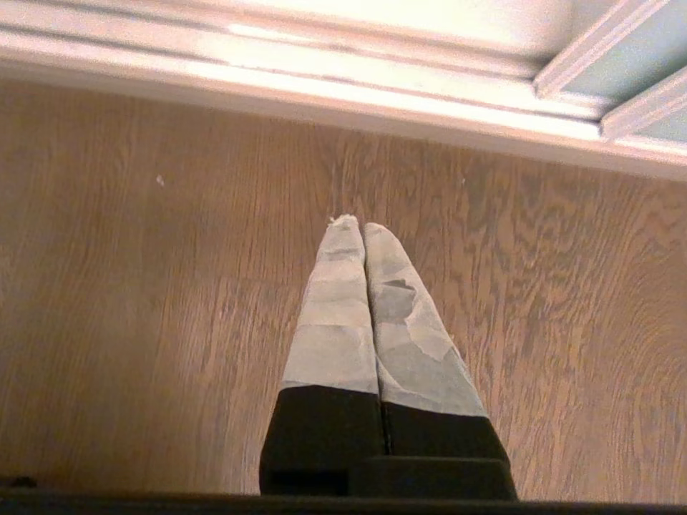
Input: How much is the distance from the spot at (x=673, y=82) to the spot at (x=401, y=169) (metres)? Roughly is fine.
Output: 0.30 metres
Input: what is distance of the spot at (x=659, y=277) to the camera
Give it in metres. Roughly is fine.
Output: 0.66 metres
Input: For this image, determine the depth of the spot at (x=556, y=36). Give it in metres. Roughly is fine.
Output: 0.58 metres
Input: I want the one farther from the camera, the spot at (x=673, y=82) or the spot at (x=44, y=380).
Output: the spot at (x=44, y=380)
